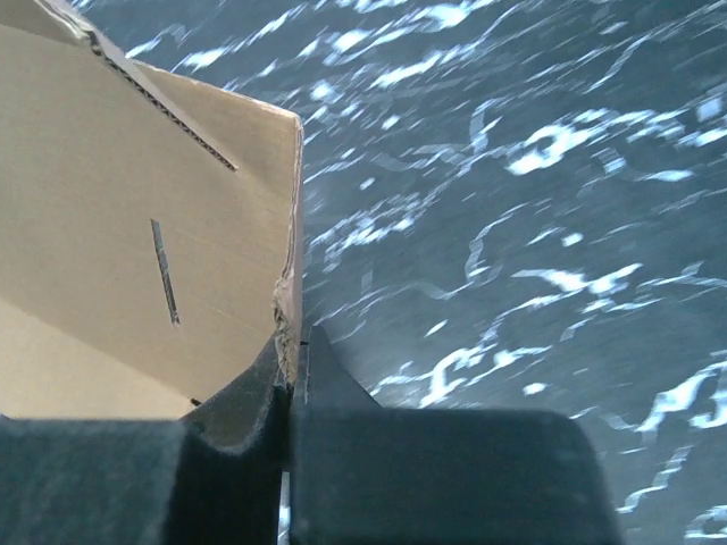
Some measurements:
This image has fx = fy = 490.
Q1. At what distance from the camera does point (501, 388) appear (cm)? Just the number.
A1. 26.8

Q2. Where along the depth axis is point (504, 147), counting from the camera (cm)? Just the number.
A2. 32.1

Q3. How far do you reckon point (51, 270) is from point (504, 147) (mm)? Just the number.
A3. 275

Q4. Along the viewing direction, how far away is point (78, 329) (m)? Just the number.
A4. 0.276

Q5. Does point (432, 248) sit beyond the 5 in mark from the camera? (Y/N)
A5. Y.

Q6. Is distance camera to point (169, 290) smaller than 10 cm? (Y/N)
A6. N.

